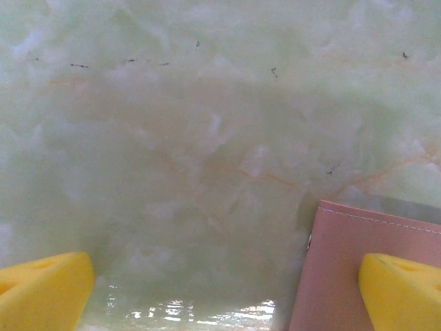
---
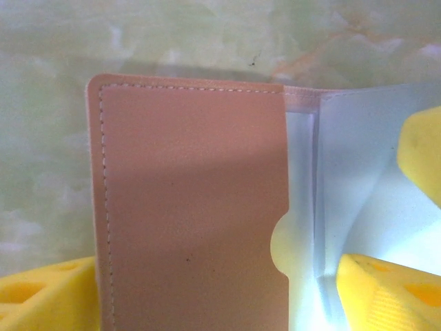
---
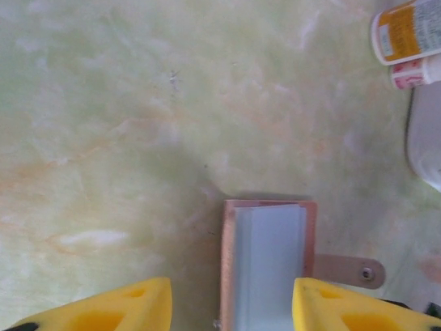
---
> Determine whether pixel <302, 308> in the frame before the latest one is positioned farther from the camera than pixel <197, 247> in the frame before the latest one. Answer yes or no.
Yes.
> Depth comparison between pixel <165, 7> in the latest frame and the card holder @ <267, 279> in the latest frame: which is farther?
The card holder @ <267, 279> in the latest frame.
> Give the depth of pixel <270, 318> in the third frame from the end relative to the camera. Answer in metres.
0.103 m.
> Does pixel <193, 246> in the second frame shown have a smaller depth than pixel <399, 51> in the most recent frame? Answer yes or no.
Yes.
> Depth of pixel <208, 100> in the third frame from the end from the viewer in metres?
0.096 m.
